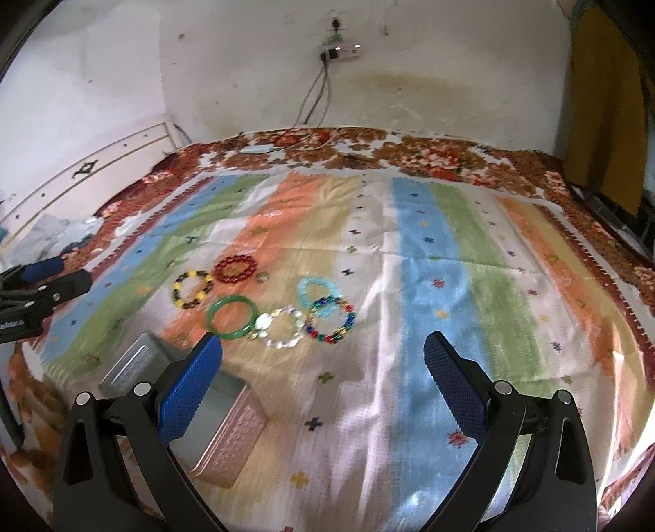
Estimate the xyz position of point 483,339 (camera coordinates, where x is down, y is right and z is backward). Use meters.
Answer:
(0.093, 0.206, -0.275)

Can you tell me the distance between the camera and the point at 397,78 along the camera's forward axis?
0.810 meters

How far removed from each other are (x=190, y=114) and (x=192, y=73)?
9.75 inches

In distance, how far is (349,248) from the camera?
1.416 ft

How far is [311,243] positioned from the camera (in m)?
0.452

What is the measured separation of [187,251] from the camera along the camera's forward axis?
0.450 metres

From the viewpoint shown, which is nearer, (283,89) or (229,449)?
(229,449)

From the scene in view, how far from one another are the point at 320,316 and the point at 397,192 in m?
0.451

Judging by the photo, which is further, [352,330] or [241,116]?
[241,116]

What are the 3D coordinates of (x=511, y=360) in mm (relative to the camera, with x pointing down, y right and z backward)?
(117, 234, -241)

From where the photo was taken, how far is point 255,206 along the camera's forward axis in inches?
23.23

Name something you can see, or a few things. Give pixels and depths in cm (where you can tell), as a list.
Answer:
- white bracelet [283,328]
- tin [229,413]: 15.2 cm

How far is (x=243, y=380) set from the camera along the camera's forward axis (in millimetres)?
181

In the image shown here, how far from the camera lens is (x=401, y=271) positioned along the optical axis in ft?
1.255

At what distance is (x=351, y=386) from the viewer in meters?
0.237

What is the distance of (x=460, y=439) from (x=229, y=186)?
81.9 centimetres

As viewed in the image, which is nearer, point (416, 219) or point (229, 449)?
point (229, 449)

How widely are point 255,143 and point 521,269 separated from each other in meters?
1.115
